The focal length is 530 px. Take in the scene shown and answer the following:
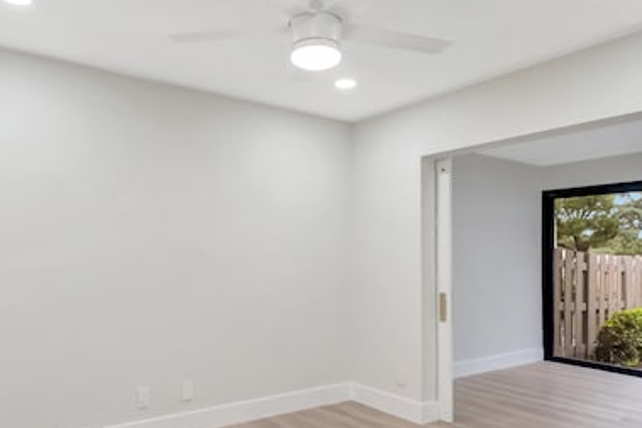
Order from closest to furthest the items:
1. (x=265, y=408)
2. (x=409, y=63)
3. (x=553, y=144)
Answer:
1. (x=409, y=63)
2. (x=265, y=408)
3. (x=553, y=144)

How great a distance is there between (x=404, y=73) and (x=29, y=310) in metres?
2.87

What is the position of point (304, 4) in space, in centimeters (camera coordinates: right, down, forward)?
(-8, -87, 228)

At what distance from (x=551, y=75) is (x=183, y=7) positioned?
2.27 m

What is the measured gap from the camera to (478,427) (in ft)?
13.2

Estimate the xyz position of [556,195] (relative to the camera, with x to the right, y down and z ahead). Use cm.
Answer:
(299, -21, 694)

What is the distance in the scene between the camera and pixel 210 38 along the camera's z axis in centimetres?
234

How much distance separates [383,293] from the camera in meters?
4.54

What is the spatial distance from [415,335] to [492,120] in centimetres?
173

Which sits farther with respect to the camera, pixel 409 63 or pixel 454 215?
pixel 454 215

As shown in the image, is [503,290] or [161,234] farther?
[503,290]

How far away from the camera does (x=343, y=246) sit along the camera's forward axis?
15.9 ft

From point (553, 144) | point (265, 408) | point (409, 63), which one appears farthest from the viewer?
point (553, 144)

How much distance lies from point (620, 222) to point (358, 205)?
406 cm

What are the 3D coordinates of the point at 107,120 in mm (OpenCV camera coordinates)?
(-1453, -625, 3559)

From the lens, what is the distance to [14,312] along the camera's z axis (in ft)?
10.1

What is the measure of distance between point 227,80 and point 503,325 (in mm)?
4392

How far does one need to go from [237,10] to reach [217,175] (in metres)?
1.54

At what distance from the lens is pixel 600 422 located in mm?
4172

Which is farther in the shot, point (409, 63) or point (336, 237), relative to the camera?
point (336, 237)

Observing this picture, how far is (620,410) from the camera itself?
4.50 metres

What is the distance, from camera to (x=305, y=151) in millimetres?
4652

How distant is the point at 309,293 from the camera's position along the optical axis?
457cm
